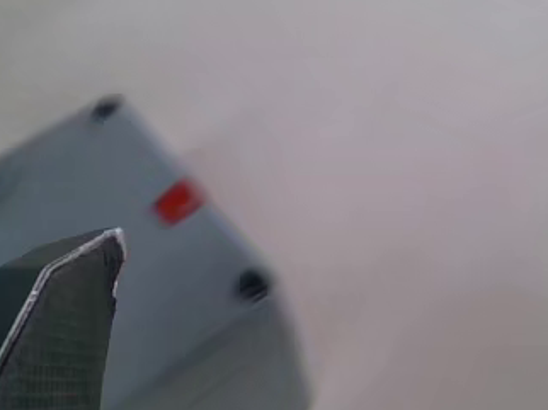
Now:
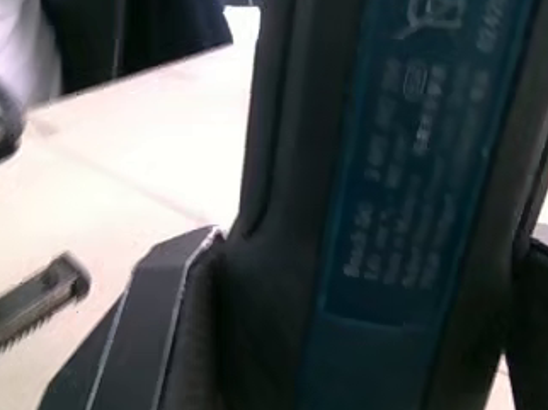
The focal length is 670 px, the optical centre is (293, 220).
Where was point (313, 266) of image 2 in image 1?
moved
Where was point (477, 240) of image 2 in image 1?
moved
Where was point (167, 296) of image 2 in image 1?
on the gripper
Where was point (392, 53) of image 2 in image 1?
moved
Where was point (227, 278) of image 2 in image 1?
on the gripper
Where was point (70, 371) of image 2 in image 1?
on the gripper
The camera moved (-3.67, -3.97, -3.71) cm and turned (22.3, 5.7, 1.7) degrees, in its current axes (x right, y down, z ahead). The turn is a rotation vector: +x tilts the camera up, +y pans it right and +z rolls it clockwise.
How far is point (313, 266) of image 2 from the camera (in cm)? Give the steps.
Same point in image 1: it moved, so can't triangulate
Estimated depth ≈ 7.1 cm
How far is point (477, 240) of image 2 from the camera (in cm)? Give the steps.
Same point in image 1: it moved, so can't triangulate
Estimated depth ≈ 7.0 cm
